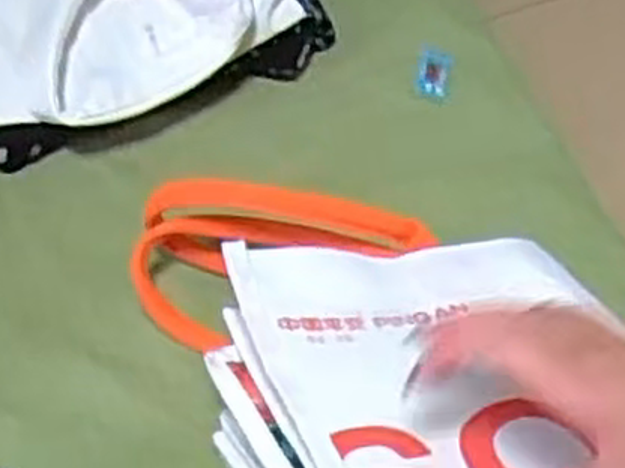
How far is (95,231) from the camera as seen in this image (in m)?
0.770

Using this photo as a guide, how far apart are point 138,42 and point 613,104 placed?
91.1 cm

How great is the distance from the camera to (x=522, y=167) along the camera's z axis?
2.696 ft

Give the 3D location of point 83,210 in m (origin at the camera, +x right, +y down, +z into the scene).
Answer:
(-0.160, -0.016, 0.783)

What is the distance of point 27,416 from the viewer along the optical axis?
0.716 meters

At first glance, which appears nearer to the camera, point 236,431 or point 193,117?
point 236,431

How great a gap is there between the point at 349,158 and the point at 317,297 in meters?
0.224

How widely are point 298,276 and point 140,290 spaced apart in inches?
5.60

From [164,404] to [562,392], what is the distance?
0.323 meters

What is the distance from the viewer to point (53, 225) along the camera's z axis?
781 mm

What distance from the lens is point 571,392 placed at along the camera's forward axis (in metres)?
0.443

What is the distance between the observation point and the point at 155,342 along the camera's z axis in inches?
28.35

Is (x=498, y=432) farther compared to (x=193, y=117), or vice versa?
(x=193, y=117)

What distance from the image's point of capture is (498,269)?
0.674m

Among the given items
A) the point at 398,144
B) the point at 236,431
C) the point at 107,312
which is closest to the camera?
the point at 236,431

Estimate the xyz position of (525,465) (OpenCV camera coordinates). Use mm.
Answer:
(100, 109, 533)

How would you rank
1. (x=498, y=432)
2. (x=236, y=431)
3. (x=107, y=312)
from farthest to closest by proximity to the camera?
1. (x=107, y=312)
2. (x=236, y=431)
3. (x=498, y=432)

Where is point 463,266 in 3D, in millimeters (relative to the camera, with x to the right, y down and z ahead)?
(89, 19, 671)

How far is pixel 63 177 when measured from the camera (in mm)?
800

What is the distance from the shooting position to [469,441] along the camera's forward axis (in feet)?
1.800

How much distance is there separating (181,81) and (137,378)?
0.209 metres

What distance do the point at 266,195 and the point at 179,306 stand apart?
10.8 cm
